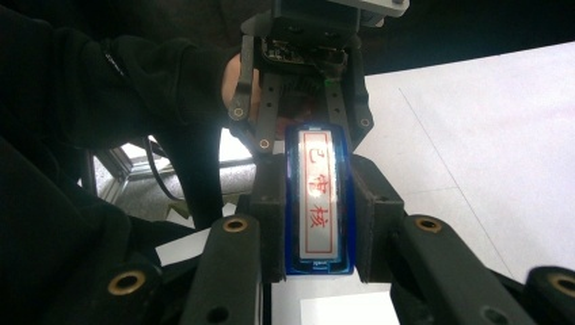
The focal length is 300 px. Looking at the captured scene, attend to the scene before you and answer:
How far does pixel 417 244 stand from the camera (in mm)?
63

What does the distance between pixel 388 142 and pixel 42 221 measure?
0.370 metres

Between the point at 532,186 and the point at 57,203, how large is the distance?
1.518ft

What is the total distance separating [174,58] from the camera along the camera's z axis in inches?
11.18

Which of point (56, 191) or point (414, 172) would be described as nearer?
point (56, 191)

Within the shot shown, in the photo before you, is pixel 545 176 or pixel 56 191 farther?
pixel 545 176

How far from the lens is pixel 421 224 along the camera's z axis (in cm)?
7.1

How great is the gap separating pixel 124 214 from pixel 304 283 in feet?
0.764

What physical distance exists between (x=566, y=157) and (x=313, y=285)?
30.0 centimetres

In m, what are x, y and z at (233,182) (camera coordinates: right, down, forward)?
(-0.237, 0.091, 1.321)

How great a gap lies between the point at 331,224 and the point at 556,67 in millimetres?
523

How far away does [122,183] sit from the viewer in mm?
1412

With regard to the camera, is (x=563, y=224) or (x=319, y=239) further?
(x=563, y=224)

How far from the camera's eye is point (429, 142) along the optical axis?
35.9cm

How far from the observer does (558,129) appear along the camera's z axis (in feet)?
1.115

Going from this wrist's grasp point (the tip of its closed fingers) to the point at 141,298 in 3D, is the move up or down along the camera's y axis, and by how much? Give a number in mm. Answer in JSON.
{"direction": "down", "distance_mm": 18}

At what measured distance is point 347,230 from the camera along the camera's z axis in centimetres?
8.5

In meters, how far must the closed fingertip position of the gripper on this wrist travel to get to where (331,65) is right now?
0.090

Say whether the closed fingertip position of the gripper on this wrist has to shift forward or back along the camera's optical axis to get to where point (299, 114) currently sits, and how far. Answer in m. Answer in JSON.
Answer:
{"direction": "forward", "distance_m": 0.079}

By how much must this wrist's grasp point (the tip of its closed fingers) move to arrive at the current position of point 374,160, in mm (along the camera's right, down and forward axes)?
(97, -8, 241)

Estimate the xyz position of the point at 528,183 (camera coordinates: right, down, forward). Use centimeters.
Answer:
(24.5, 2.2, 29.7)

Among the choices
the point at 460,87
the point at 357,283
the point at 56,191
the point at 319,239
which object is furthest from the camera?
the point at 460,87

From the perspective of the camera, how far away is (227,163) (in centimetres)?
141.3

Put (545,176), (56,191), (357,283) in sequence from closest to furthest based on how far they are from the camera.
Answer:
(357,283) → (56,191) → (545,176)

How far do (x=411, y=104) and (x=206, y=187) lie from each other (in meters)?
0.350

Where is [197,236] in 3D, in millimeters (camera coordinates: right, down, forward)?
(-112, 93, 368)

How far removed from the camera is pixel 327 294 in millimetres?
253
